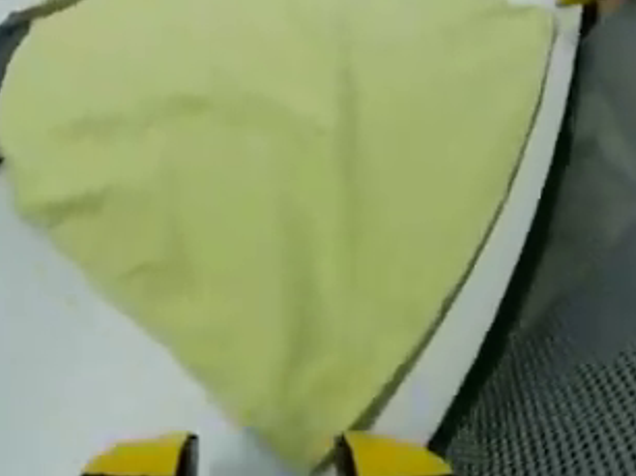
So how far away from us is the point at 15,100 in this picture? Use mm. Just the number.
236
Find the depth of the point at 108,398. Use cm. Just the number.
14.3
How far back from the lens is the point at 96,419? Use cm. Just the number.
13.8
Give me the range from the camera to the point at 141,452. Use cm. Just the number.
9.2
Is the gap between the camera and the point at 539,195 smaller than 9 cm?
No
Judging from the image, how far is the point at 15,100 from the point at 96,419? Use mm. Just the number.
226
